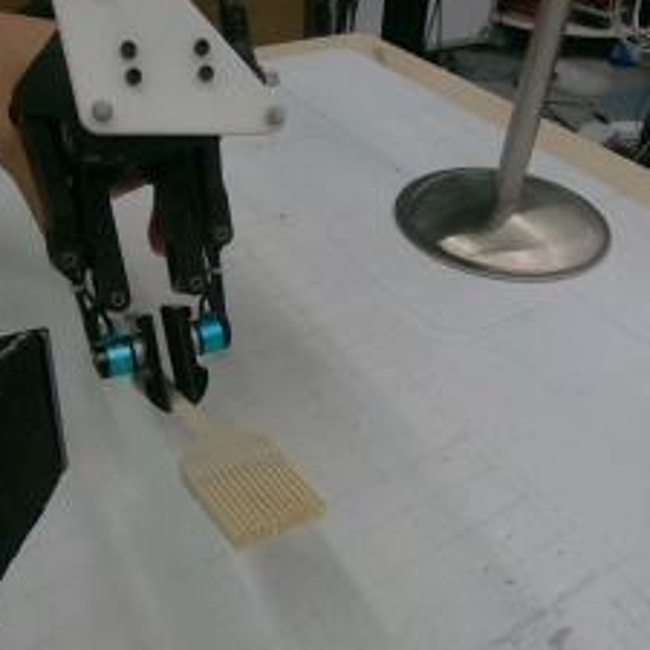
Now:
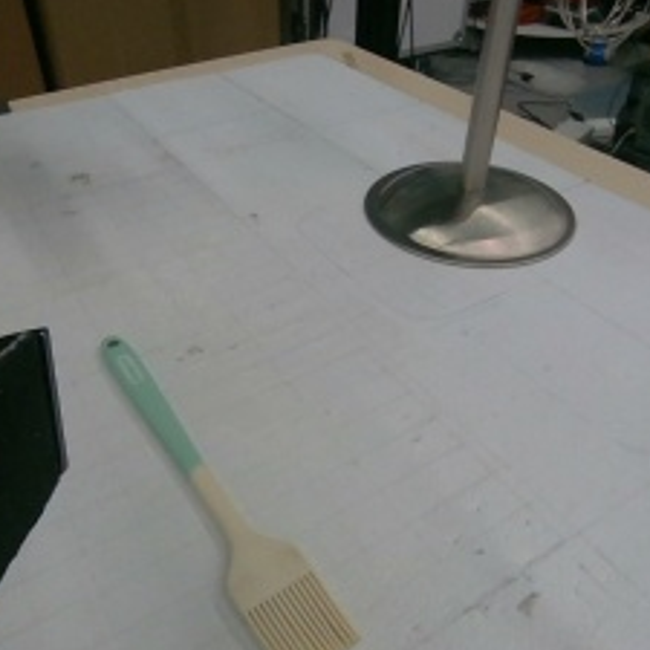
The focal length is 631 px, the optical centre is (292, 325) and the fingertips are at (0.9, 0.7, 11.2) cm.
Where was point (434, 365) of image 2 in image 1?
[464, 381]
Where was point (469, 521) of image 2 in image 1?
[499, 548]
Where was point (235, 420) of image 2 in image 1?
[261, 429]
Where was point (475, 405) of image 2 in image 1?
[506, 426]
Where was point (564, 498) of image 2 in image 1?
[597, 528]
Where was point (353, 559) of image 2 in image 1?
[381, 582]
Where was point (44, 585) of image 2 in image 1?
[67, 594]
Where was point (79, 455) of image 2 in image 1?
[98, 458]
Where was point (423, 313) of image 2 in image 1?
[453, 326]
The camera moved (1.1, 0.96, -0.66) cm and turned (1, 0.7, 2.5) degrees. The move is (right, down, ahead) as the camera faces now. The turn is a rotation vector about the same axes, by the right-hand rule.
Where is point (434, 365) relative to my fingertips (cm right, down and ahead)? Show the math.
Match in image 1: (464, 381)
Lens distortion: small
Corrected for the turn = (464, 381) rotated by (-1, -0.7, -2.5) degrees = (459, 385)
Shift in x = 459 - 434 = 25 px
Pixels from centre = 459 - 292 = 167 px
Depth = (focal length * move right - pixels from centre * move ahead) / shift = (631 * 1.1 - 167 * (-0.66)) / 25 = (694.1 - (-110.22)) / 25 = 804.32 / 25 = 32.2 cm
Right of the camera = (x - centre x) * depth / focal length = (434 - 292) * 32.2 / 631 = 7.2 cm
Down from the camera = (y - centre y) * depth / focal length = (365 - 325) * 32.2 / 631 = 2.0 cm
From the fingertips = (right, down, depth) - fingertips = (7.2, 2.0, 32.2) - (0.9, 0.7, 11.2) = (6.3, 1.3, 21.0) cm
Is that point where the fingertips would close? no
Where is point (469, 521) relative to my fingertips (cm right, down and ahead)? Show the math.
Match in image 1: (499, 548)
Lens distortion: small
Corrected for the turn = (499, 548) rotated by (-1, -0.7, -2.5) degrees = (502, 550)
Shift in x = 502 - 469 = 33 px
Pixels from centre = 502 - 292 = 210 px
Depth = (focal length * move right - pixels from centre * move ahead) / shift = (631 * 1.1 - 210 * (-0.66)) / 33 = (694.1 - (-138.6)) / 33 = 832.7 / 33 = 25.2 cm
Right of the camera = (x - centre x) * depth / focal length = (469 - 292) * 25.2 / 631 = 7.1 cm
Down from the camera = (y - centre y) * depth / focal length = (521 - 325) * 25.2 / 631 = 7.8 cm
From the fingertips = (right, down, depth) - fingertips = (7.1, 7.8, 25.2) - (0.9, 0.7, 11.2) = (6.2, 7.1, 14.0) cm
Is that point where the fingertips would close? no
